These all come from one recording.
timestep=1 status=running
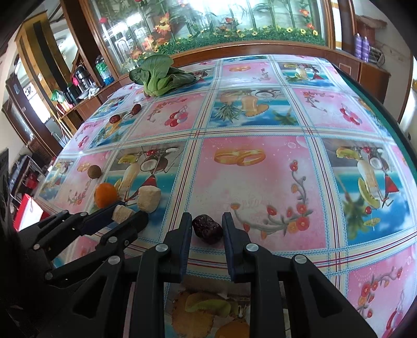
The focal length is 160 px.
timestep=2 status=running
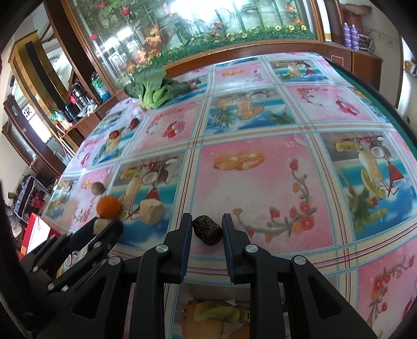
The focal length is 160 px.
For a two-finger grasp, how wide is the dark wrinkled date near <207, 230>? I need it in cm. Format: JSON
{"answer_cm": 1.7}
